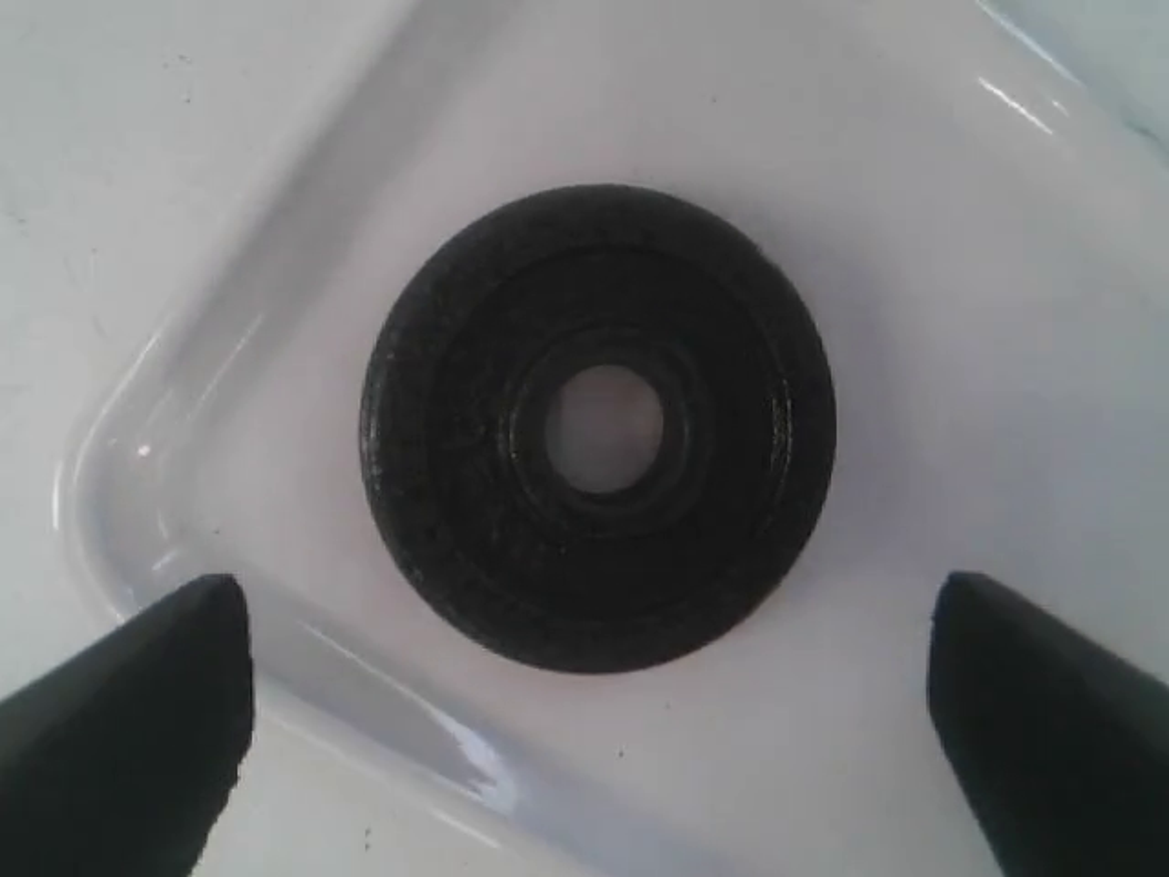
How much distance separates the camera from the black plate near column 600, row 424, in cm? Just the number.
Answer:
18.2
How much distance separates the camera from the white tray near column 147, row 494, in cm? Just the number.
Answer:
17.0
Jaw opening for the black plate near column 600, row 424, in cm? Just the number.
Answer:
9.3
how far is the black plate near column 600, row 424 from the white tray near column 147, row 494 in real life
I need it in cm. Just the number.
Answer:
8.7
